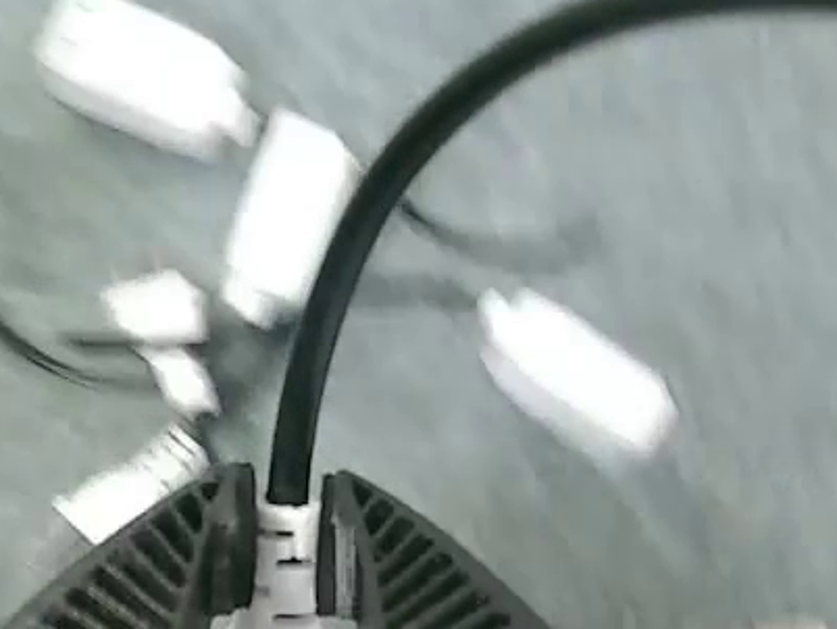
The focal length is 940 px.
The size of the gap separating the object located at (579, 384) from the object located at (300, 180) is 51 mm.
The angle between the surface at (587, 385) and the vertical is 81 deg.
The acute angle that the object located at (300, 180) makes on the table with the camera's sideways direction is 75 deg.
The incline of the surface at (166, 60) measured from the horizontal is 2 deg.
